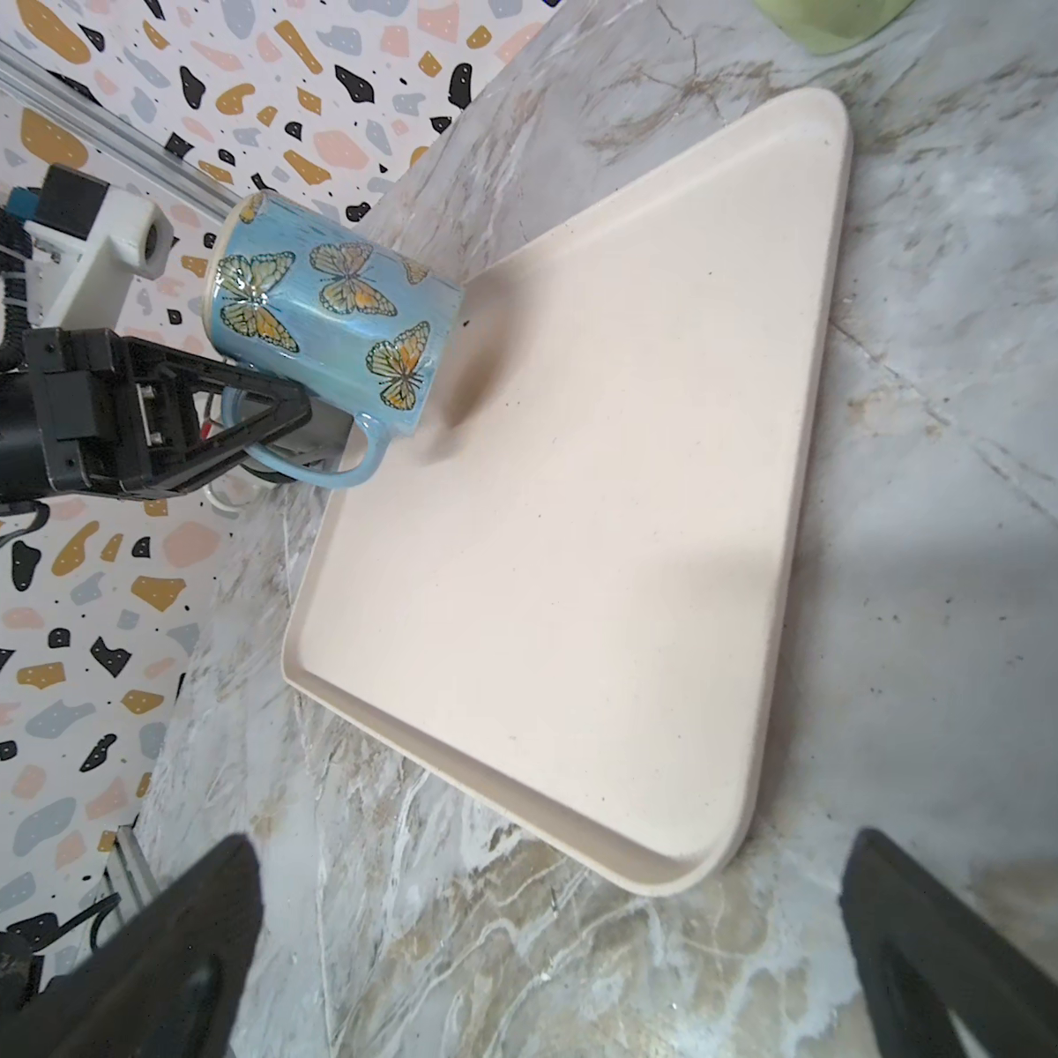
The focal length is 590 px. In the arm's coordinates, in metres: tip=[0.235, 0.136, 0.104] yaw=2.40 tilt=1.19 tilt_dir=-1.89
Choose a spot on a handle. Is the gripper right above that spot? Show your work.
Handle: pixel (339, 479)
Where the gripper would land: (815, 885)
Gap right in the image ~ -0.210 m
Gap up in the image ~ 0.191 m
Image right, in the arm's axes = (cos(yaw), sin(yaw)) = (cos(2.40), sin(2.40)) = (-0.737, 0.675)
Image up, in the arm's axes = (-sin(yaw), cos(yaw)) = (-0.675, -0.737)
Move = gap right * image right + gap up * image up = -0.210 * (-0.737, 0.675) + 0.191 * (-0.675, -0.737) = (0.026, -0.283) m
New position = tip + move = (0.235, 0.136) + (0.026, -0.283) = (0.261, -0.147) m
Length of the move = sqrt(0.026**2 + (-0.283)**2) = 0.284 m
Lined up (within 0.02 m)? 0.284 >= 0.02, so no
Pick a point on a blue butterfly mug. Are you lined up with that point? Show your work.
Blue butterfly mug: pixel (332, 314)
Where the gripper would land: (815, 885)
Gap right in the image ~ -0.142 m
Gap up in the image ~ 0.226 m
Image right, in the arm's axes = (cos(yaw), sin(yaw)) = (cos(2.40), sin(2.40)) = (-0.737, 0.675)
Image up, in the arm's axes = (-sin(yaw), cos(yaw)) = (-0.675, -0.737)
Move = gap right * image right + gap up * image up = -0.142 * (-0.737, 0.675) + 0.226 * (-0.675, -0.737) = (-0.048, -0.262) m
New position = tip + move = (0.235, 0.136) + (-0.048, -0.262) = (0.187, -0.126) m
Length of the move = sqrt((-0.048)**2 + (-0.262)**2) = 0.266 m
Lined up (within 0.02 m)? 0.266 >= 0.02, so no
